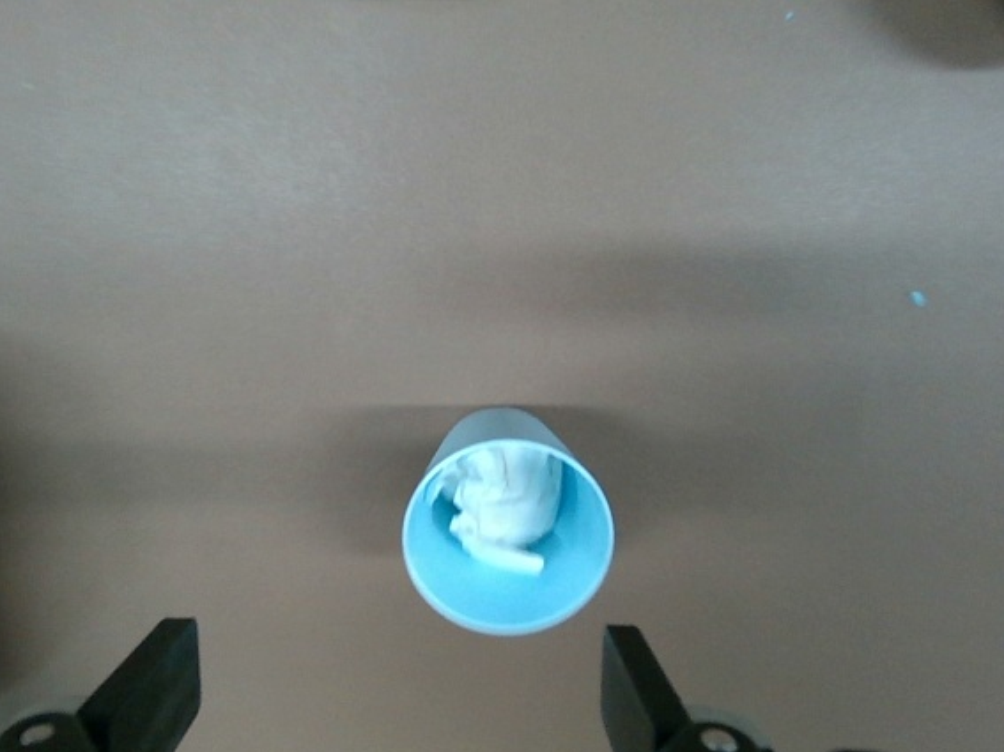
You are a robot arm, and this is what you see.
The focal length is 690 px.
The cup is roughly 8.0 centimetres across.
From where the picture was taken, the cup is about 27.5 centimetres away.
